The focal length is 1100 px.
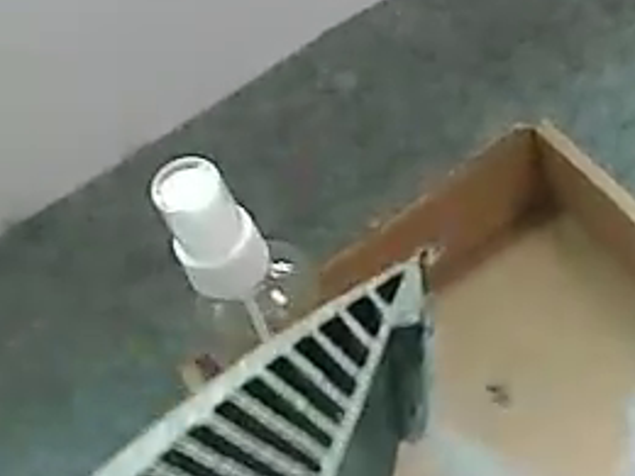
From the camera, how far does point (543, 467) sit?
1.191 ft

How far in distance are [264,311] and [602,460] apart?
121mm

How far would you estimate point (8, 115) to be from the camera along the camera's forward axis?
494 mm

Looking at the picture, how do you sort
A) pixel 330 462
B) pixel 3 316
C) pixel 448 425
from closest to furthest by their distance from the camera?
pixel 330 462 → pixel 448 425 → pixel 3 316

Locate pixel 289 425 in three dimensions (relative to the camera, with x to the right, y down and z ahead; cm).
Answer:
(-0.2, 1.7, 10.7)

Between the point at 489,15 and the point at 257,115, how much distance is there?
117 millimetres

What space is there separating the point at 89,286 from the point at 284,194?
91 mm

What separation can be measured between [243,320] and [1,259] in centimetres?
22.5

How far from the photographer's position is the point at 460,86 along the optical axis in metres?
0.477

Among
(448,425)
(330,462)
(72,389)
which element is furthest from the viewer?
(72,389)

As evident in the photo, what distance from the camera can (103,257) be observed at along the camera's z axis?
0.498 meters

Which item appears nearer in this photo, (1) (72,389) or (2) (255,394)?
(2) (255,394)

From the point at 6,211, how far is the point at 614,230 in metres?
0.285

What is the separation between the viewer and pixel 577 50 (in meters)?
0.463

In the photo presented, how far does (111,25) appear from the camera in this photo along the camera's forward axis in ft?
1.587

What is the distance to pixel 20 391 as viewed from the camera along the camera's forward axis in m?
0.471

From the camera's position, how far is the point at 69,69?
49.0 cm

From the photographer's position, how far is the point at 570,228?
1.344 feet

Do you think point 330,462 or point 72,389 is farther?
point 72,389

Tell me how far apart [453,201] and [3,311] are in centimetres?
21.3

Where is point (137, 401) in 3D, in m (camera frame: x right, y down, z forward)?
(-0.068, 0.062, 0.445)

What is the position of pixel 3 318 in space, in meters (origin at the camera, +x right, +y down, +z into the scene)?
(-0.132, 0.033, 0.498)
